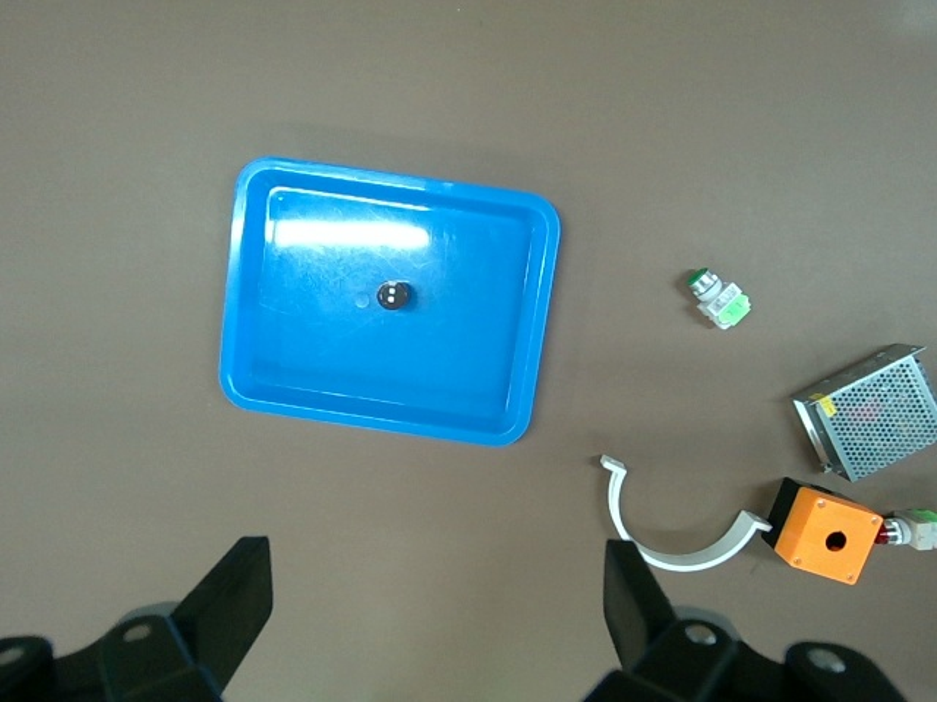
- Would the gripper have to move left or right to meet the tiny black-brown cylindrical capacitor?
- left
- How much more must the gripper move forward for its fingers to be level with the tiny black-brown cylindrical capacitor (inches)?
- 16.2 inches
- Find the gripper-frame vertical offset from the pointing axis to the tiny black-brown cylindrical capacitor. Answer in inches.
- 3.5 inches up
